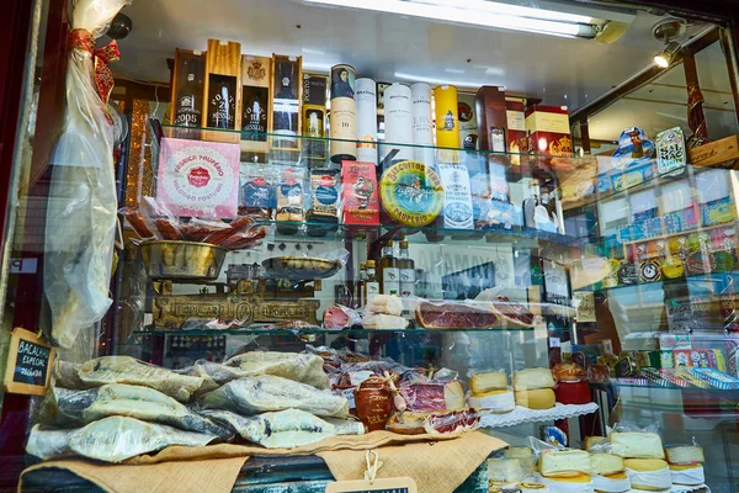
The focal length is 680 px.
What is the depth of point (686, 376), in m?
2.250
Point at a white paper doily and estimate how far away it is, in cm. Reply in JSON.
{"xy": [536, 414], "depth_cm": 219.9}
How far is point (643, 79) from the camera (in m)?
2.483
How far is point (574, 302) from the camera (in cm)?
239.2
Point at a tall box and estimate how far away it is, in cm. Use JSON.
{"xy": [286, 107], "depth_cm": 228.9}
